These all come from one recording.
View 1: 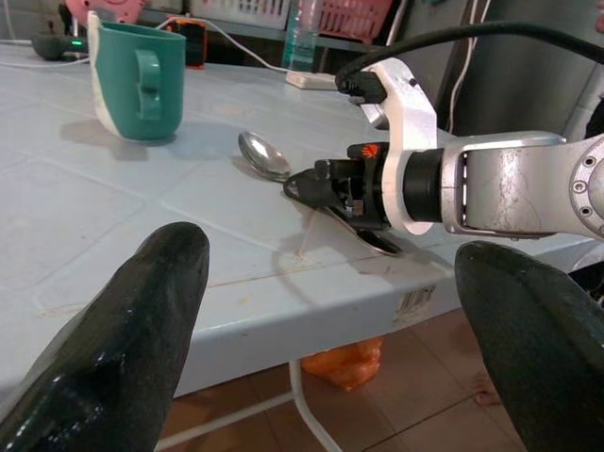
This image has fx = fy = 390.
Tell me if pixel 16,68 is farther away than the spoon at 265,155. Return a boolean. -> True
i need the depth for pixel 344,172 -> 0.255 m.
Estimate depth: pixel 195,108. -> 0.494 m.
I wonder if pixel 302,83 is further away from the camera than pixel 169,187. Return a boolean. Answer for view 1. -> True
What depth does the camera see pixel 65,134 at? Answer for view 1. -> 0.350 m.
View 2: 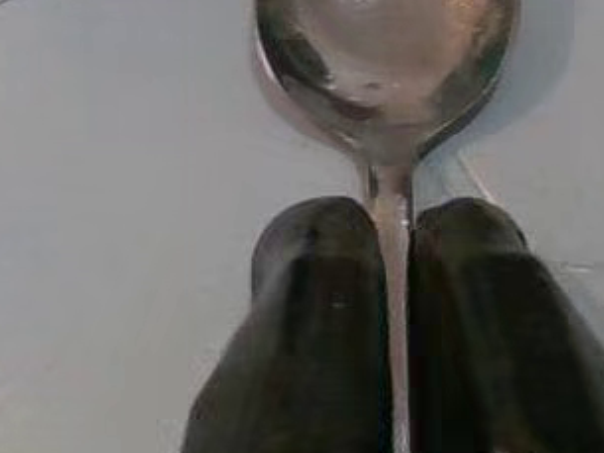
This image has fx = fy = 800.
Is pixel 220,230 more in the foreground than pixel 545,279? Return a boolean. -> False
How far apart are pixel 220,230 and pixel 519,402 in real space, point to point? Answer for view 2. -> 0.057 m.
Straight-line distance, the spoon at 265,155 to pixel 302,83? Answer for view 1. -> 0.450 m.
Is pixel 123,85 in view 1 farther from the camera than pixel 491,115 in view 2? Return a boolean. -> True
